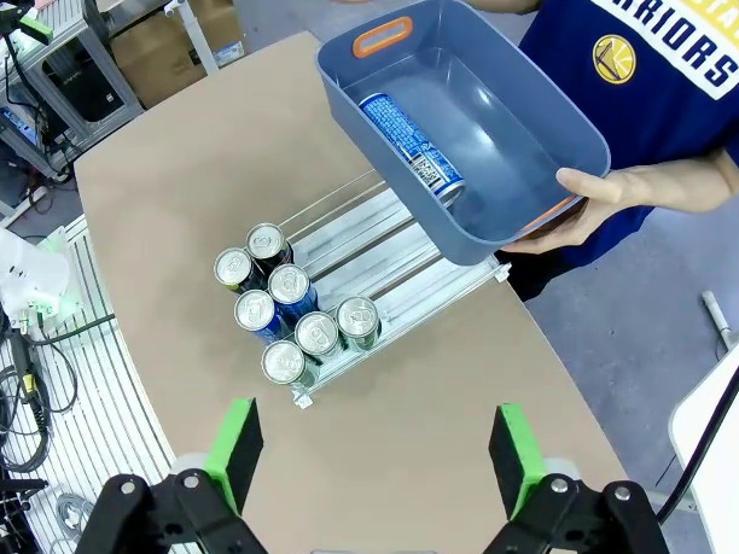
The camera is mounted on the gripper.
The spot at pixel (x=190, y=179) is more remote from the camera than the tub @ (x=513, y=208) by 10.7 inches.
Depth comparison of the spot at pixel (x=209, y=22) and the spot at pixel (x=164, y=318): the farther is the spot at pixel (x=209, y=22).
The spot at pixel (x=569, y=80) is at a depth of 20.3 inches.
